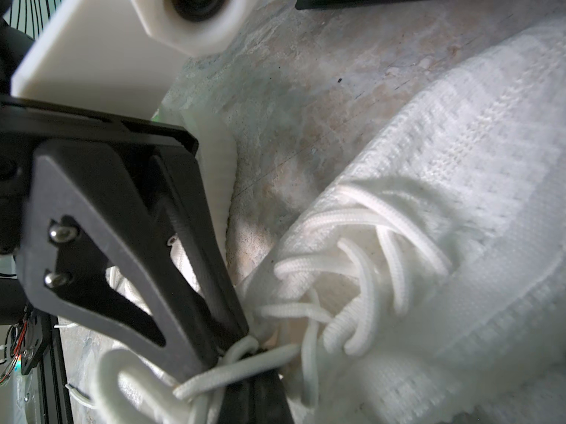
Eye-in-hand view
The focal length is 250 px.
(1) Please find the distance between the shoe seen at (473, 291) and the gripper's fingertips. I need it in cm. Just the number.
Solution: 7.6
